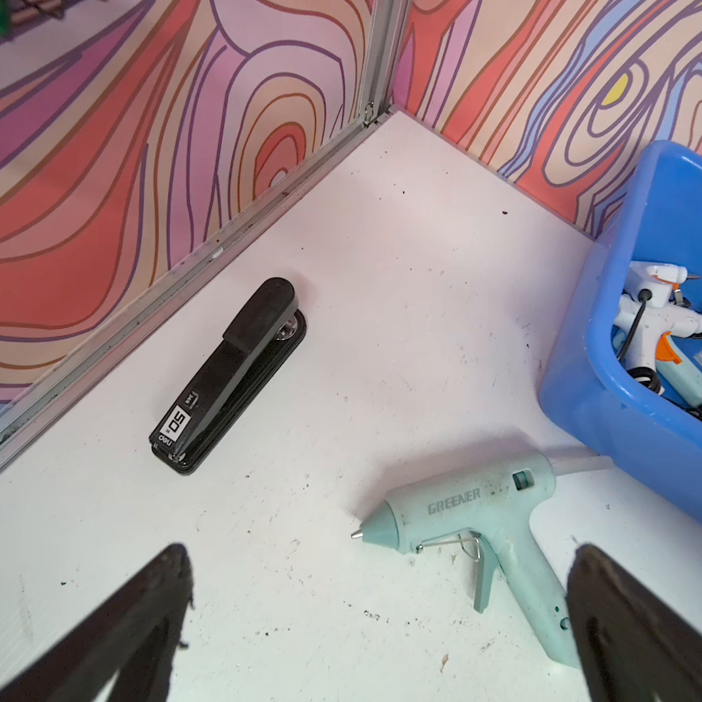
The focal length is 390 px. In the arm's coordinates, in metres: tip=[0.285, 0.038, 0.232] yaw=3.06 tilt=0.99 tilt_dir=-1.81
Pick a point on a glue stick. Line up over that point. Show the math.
Glue stick: at (582, 465)
Spot straight below the gripper: (308, 573)
Error right in the image ≈ 0.248 m
Error up in the image ≈ 0.081 m
Image right, in the arm's axes = (cos(yaw), sin(yaw)) = (cos(3.06), sin(3.06)) = (-0.997, 0.082)
Image up, in the arm's axes = (-sin(yaw), cos(yaw)) = (-0.082, -0.997)
Move = error right * image right + error up * image up = 0.248 * (-0.997, 0.082) + 0.081 * (-0.082, -0.997) = (-0.254, -0.060) m
New position = tip + move = (0.285, 0.038) + (-0.254, -0.060) = (0.031, -0.022) m
Length of the move = sqrt((-0.254)^2 + (-0.060)^2) = 0.261 m
Already lined up (within 0.02 m)? 0.261 >= 0.02, so no
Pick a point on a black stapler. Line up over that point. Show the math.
Black stapler: at (233, 376)
Spot straight below the gripper: (308, 573)
Error right in the image ≈ -0.067 m
Error up in the image ≈ 0.116 m
Image right, in the arm's axes = (cos(yaw), sin(yaw)) = (cos(3.06), sin(3.06)) = (-0.997, 0.082)
Image up, in the arm's axes = (-sin(yaw), cos(yaw)) = (-0.082, -0.997)
Move = error right * image right + error up * image up = -0.067 * (-0.997, 0.082) + 0.116 * (-0.082, -0.997) = (0.057, -0.121) m
New position = tip + move = (0.285, 0.038) + (0.057, -0.121) = (0.342, -0.083) m
Length of the move = sqrt(0.057^2 + (-0.121)^2) = 0.134 m
Already lined up (within 0.02 m)? 0.134 >= 0.02, so no
